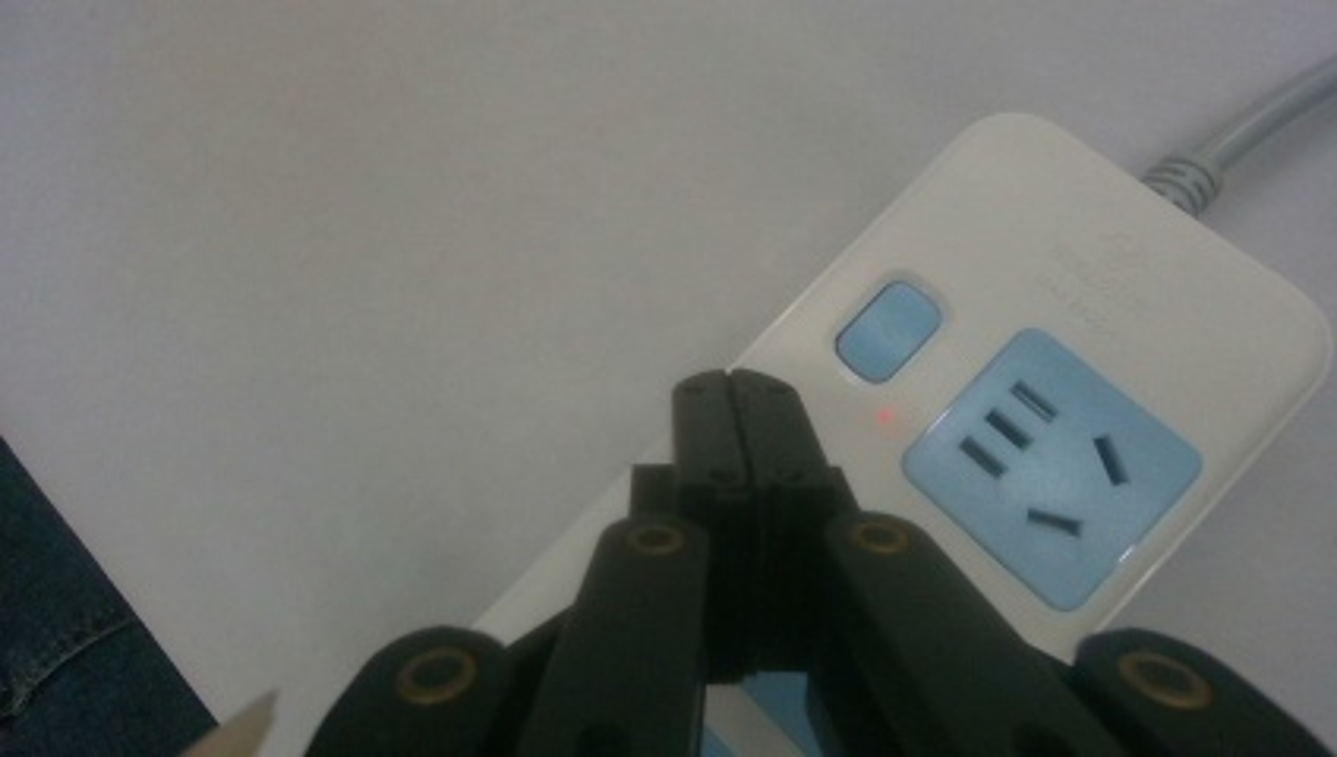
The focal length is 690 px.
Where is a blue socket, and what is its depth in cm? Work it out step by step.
Pixel: (1051, 468)
Edge pixels: (979, 545), (1119, 391)
Apparent span = √((1119 - 979)² + (545 - 391)²) = 208 px
Real span ≈ 3.4 cm
Depth = focal length · real span / apparent span = 690 · 3.4 / 208 = 11.3 cm
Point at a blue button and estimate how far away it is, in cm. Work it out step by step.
Pixel: (890, 329)
Edge pixels: (850, 368), (926, 292)
Apparent span = √((926 - 850)² + (368 - 292)²) = 107 px
Real span ≈ 1.9 cm
Depth = focal length · real span / apparent span = 690 · 1.9 / 107 = 12.3 cm
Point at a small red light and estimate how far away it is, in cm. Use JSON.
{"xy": [887, 417], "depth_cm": 11.5}
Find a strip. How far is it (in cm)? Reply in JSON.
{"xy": [1102, 250], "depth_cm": 11.7}
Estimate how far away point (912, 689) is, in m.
0.052
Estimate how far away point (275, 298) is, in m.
0.168
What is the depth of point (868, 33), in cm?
16.6
